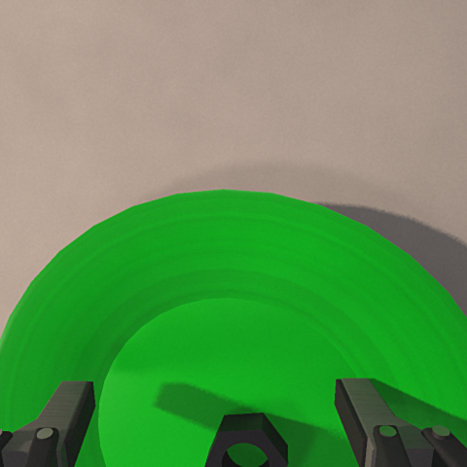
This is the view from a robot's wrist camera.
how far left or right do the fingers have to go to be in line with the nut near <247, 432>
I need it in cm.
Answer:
1.2 cm to the right
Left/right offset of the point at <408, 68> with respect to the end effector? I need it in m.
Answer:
0.066 m to the right
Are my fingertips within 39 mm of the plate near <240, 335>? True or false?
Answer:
true
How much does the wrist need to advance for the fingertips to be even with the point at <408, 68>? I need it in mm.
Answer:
30 mm
